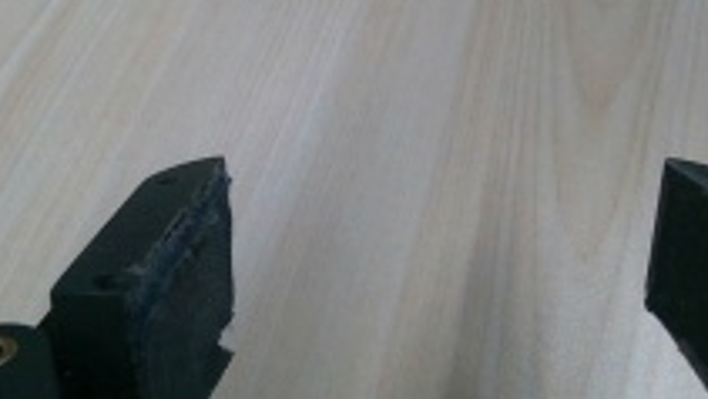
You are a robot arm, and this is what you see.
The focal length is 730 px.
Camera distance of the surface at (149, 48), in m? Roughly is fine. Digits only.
0.21
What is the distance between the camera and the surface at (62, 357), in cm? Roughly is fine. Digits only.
7
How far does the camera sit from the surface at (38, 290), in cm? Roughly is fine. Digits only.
17
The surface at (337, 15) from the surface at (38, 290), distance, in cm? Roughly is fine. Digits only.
11
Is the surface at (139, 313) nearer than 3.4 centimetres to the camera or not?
nope
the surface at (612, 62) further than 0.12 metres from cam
yep
